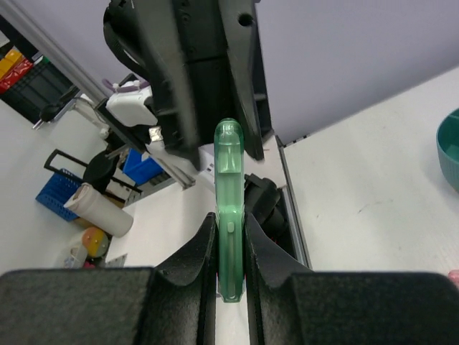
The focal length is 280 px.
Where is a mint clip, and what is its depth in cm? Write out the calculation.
Location: (228, 180)
Edge pixels: (228, 118), (231, 302)
Size in the image = sqrt((231 - 228)^2 + (302 - 118)^2) = 184 px
Actual size: about 7.8 cm
Distance = focal length * actual size / size in the image = 280 * 7.8 / 184 = 11.9 cm
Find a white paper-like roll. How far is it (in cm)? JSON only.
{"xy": [97, 210], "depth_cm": 80.6}
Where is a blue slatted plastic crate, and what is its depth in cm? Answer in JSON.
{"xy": [63, 192], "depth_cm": 230.8}
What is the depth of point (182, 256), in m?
0.087
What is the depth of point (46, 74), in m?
2.548
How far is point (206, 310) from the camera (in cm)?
7.1
